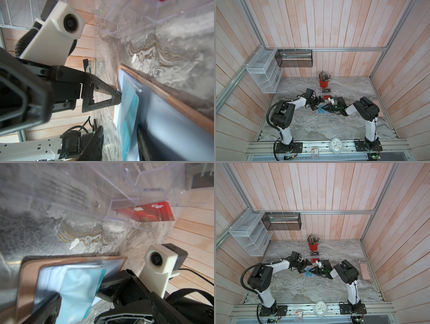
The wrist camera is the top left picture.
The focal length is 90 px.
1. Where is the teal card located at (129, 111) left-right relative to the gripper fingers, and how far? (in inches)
Just about 0.5 inches to the right.
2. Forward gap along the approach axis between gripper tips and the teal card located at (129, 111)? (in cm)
About 1.2 centimeters.
